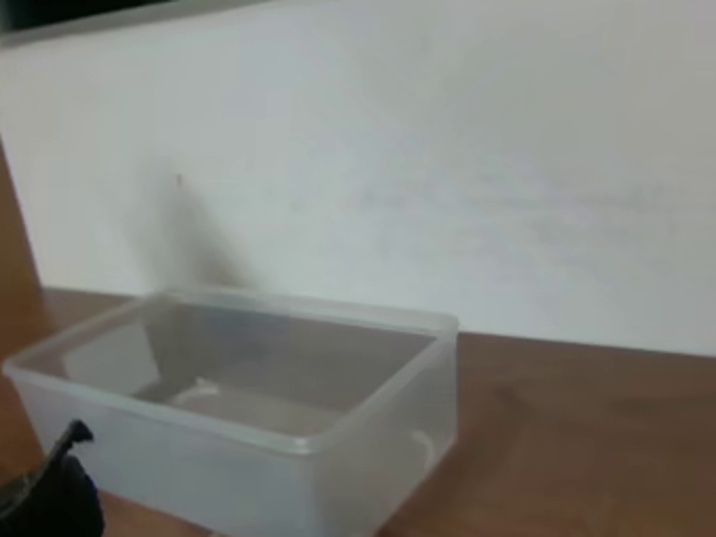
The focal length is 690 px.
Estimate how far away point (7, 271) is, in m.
1.030
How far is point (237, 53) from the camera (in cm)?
72.6
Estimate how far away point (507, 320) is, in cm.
68.7
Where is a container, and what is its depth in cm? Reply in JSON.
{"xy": [262, 402], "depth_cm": 62.1}
